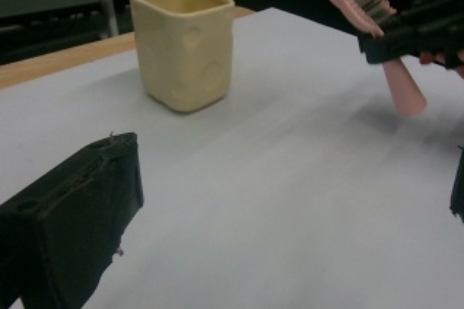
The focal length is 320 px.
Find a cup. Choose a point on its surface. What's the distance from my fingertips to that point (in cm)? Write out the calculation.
Where the fingertips would meet: pixel (293, 155), depth ≈ 11.4 cm
Cup: pixel (181, 67), depth ≈ 30.4 cm
Forward = object depth - fingertip depth = 30.4 - 11.4 = 19.0 cm
Right of the fingertips ≈ -9.2 cm
Down from the fingertips ≈ -7.2 cm
Distance = √(forward² + right² + down²) = √(19.0² + (-9.2)² + (-7.2)²) = 22.3 cm
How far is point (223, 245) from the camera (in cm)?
23.0
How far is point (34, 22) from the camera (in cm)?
186.1
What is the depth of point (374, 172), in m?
0.310
